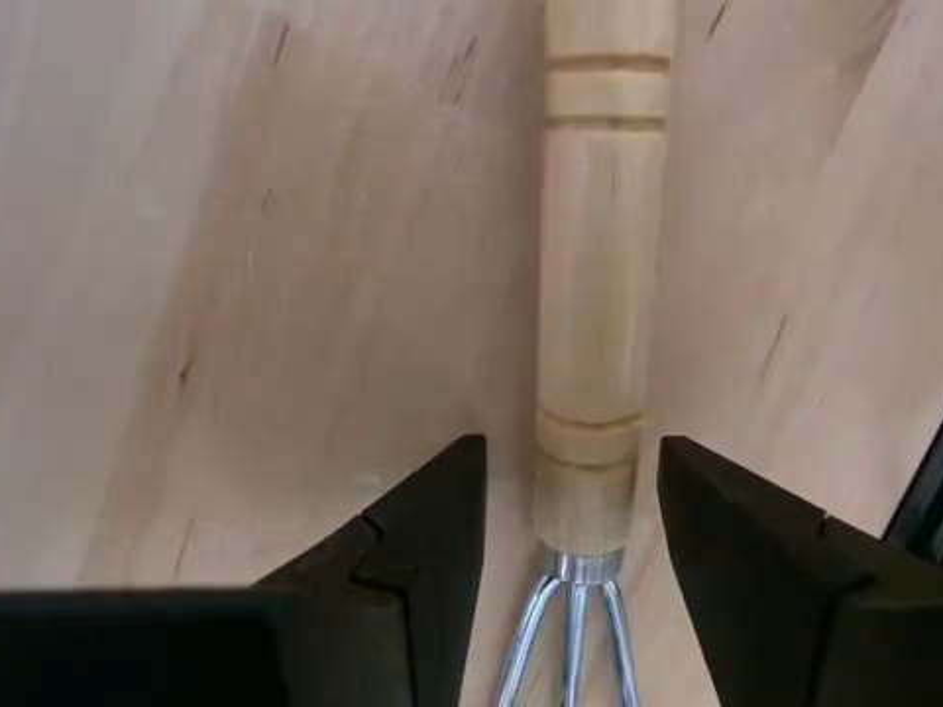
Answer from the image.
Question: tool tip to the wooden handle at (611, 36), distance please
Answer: Around 7 cm to the wooden handle at (611, 36).

